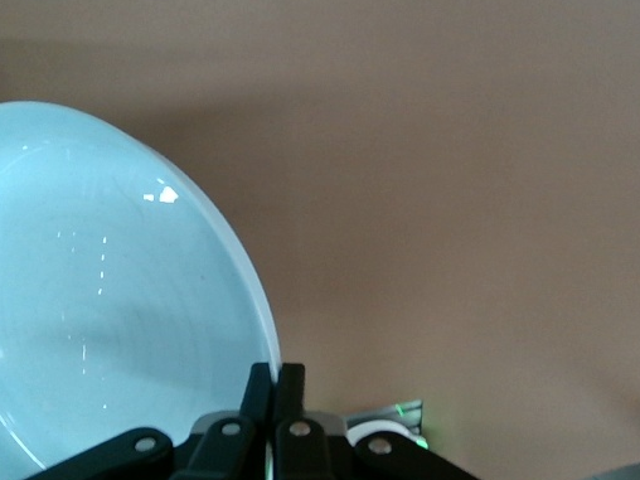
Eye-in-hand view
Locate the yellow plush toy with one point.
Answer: Not in this picture.
